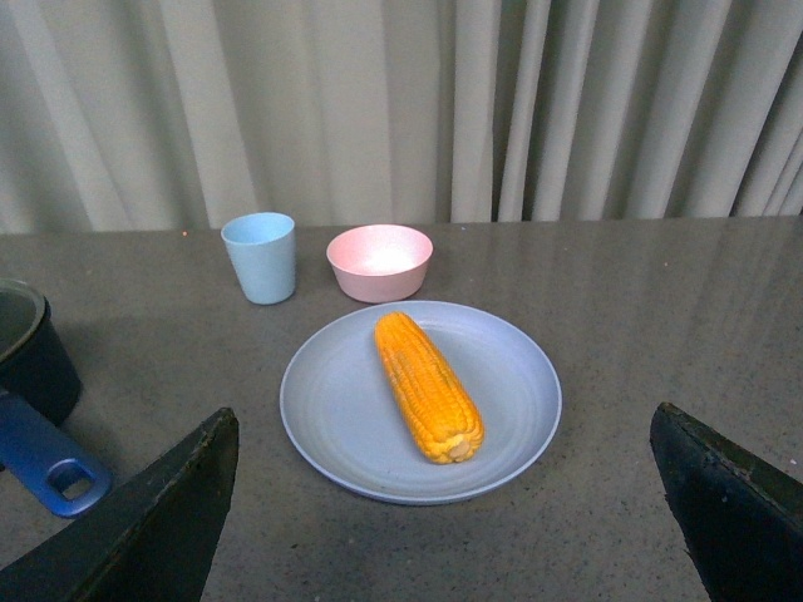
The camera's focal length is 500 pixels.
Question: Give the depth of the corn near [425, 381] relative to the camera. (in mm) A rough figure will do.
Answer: 375 mm.

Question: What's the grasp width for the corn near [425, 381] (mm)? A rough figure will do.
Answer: 50 mm.

